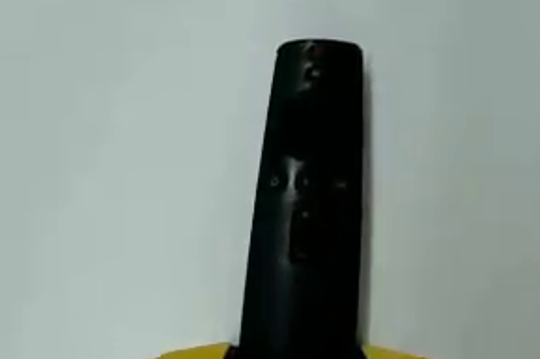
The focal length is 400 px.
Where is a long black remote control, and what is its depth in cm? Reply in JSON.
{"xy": [299, 333], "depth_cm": 10.4}
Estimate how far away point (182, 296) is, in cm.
13.0
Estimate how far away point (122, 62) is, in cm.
17.7
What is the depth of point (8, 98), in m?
0.170
